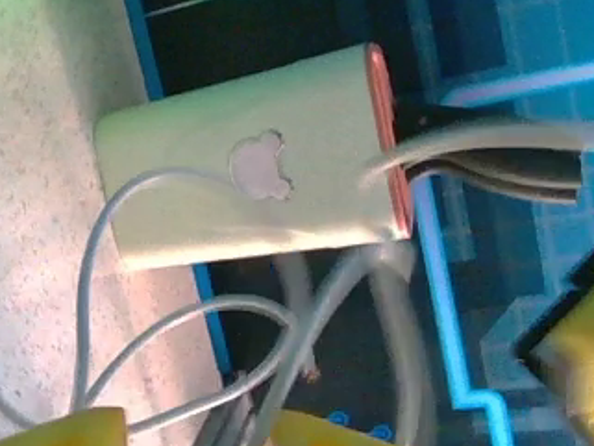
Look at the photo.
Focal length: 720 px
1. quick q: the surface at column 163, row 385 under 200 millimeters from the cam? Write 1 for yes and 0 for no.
0
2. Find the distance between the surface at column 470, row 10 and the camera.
618 millimeters
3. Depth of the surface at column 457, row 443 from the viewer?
724 millimeters
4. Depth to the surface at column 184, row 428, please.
582 millimeters
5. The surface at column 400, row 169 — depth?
513 millimeters
